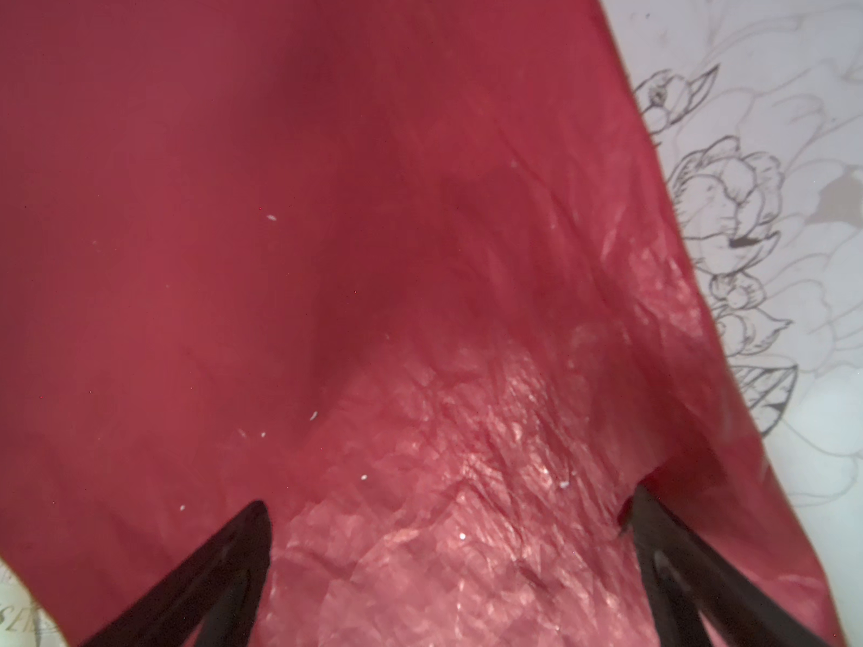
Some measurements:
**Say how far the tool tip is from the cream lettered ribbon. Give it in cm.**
28.2

